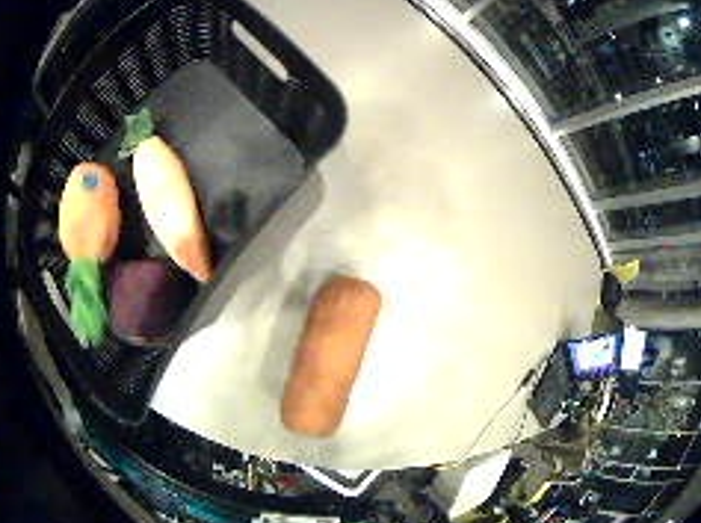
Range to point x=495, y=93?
That's 40.3 cm.
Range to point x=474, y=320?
That's 40.3 cm.
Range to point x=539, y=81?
That's 112.0 cm.
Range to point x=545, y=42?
That's 87.6 cm.
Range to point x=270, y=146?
That's 26.9 cm.
